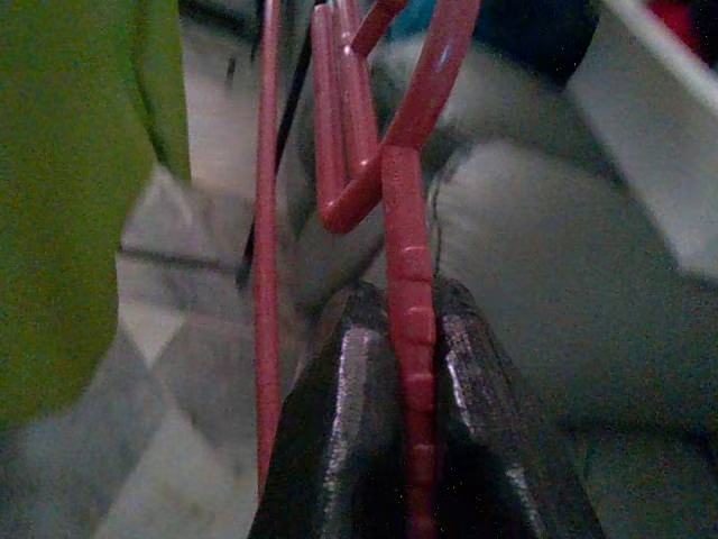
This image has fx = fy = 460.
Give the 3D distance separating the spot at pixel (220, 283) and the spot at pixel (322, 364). 806 millimetres.
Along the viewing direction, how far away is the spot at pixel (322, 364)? 64 millimetres.
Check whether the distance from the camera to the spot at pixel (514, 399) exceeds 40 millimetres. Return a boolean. True
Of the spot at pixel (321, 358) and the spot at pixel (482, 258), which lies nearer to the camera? The spot at pixel (321, 358).
